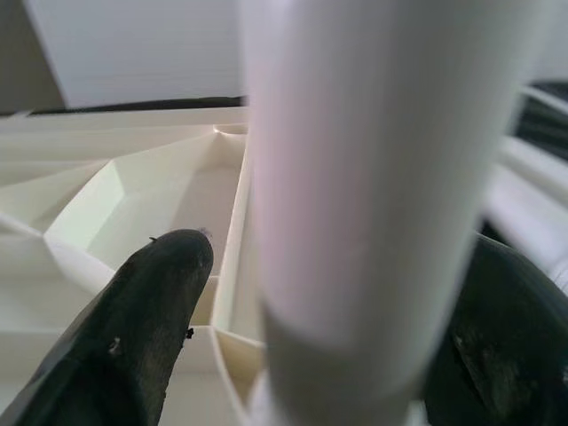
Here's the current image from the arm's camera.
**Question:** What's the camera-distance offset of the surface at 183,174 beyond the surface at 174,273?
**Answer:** 23.8 cm

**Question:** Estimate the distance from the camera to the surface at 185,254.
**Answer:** 8.2 cm

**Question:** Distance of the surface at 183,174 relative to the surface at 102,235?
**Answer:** 9.5 cm

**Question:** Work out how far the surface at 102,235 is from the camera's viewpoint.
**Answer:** 23.8 cm

